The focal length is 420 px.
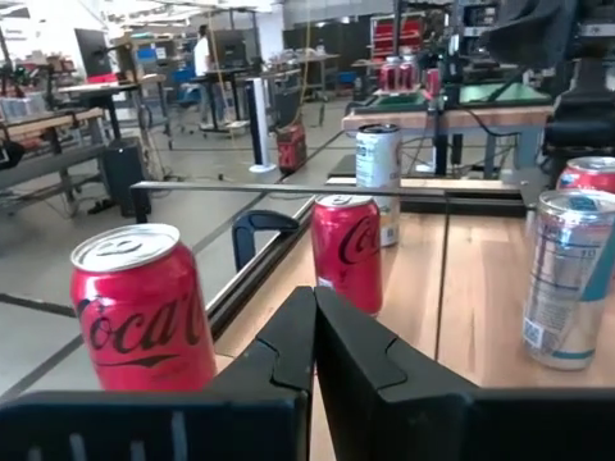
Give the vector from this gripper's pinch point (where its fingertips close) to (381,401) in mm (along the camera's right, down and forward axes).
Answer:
(8, 4, -52)

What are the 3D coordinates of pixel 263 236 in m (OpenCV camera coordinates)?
(-0.067, 0.009, 0.615)

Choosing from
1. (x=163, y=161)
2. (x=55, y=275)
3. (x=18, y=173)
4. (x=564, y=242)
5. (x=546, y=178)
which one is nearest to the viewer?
(x=564, y=242)

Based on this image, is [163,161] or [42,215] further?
[163,161]

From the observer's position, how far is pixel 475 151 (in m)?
3.575

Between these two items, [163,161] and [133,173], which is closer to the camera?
[133,173]

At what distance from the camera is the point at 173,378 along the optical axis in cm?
20.9

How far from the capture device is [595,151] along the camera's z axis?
1.846 feet

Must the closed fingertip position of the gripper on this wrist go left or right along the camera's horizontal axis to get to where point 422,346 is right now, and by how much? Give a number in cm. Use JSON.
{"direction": "right", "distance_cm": 10.0}

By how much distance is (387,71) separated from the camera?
2.006 m

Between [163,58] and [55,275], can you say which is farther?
[163,58]

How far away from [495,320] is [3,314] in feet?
8.194

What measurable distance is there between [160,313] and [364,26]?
572.4cm

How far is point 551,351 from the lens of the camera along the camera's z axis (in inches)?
13.33

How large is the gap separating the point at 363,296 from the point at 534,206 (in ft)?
1.132

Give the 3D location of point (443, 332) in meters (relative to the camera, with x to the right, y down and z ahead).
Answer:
(0.126, 0.095, 0.395)

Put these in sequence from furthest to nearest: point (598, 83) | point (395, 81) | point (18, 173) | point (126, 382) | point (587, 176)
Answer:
point (18, 173) > point (395, 81) > point (598, 83) > point (587, 176) > point (126, 382)

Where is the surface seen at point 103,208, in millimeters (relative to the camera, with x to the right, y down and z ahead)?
(-1835, -201, 3593)

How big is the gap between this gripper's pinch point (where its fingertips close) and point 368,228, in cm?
27.3

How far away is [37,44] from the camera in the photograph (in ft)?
13.003

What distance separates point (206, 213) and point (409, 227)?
2882mm

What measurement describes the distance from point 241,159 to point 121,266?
461.9 centimetres

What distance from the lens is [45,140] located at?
3.325 metres

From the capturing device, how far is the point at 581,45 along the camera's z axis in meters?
0.394

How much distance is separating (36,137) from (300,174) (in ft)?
7.517

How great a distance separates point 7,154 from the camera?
9.465ft

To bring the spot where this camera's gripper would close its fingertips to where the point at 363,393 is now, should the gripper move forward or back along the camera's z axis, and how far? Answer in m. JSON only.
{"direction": "back", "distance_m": 0.045}
